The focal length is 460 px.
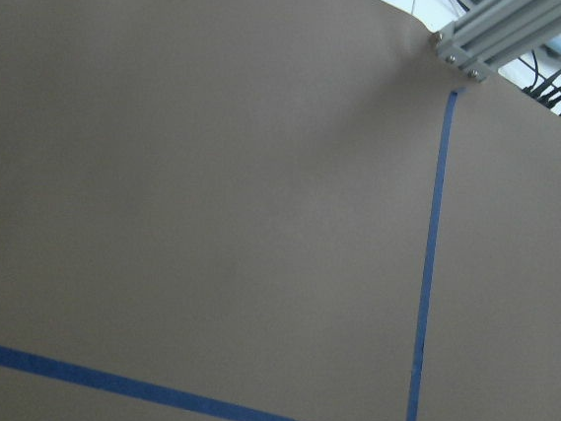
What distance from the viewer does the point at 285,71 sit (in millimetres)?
369

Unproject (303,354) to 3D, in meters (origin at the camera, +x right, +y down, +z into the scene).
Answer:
(0.016, 0.100, 0.320)

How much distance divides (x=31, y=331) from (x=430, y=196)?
0.323 m

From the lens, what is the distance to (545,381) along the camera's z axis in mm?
421

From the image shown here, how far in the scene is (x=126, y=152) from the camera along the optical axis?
0.297 metres

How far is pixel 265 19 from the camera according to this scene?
37.2cm

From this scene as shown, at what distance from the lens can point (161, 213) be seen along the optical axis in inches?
11.76

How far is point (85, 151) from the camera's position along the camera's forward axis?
286 mm

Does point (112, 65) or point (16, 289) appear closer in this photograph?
point (16, 289)

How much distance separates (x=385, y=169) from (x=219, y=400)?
0.743 feet

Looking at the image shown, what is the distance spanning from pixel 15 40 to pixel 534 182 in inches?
18.94

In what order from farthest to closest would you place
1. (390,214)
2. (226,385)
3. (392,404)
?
(390,214) → (392,404) → (226,385)

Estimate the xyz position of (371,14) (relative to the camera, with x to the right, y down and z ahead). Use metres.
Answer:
(0.085, -0.184, 0.429)

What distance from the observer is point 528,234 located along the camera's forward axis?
45.8cm

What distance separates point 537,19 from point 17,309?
18.57 inches

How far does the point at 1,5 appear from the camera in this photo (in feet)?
0.924

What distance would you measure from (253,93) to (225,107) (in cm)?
2.9

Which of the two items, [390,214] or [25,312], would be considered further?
[390,214]

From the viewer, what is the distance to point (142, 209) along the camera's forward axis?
29.4 cm

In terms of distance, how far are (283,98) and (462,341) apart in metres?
0.250

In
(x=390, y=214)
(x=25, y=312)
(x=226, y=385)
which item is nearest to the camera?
(x=25, y=312)

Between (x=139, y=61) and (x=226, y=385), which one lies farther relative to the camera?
(x=139, y=61)

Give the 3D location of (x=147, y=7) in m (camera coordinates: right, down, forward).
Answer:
(-0.096, -0.146, 0.327)
